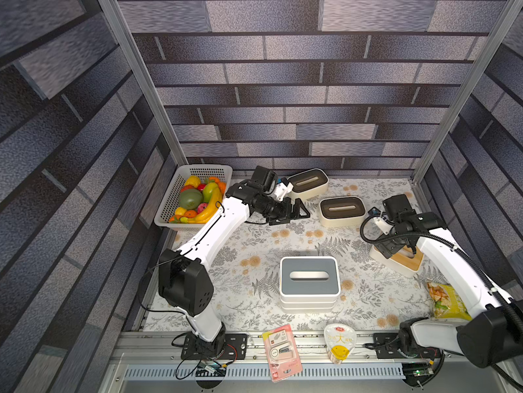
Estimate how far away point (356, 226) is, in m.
1.055
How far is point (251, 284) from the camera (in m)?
0.885
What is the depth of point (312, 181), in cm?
115.1
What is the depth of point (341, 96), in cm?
95.4
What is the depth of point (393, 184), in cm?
121.4
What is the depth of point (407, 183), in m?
1.220
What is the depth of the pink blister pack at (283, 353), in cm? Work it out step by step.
Edge pixels: (268, 357), (298, 349)
Physical span: about 9.7 cm
Apparent span = sqrt((298 - 268)^2 + (357 - 349)^2) = 31 px
Focal length: about 240 px
Distance = focal length * physical span / apparent span = 240 * 9.7 / 31 = 75.1 cm
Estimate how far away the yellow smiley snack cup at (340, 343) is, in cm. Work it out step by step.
Edge pixels: (325, 343), (354, 343)
Physical span: about 8.3 cm
Apparent span = 354 - 325 = 29 px
Distance = focal length * physical span / apparent span = 240 * 8.3 / 29 = 68.7 cm
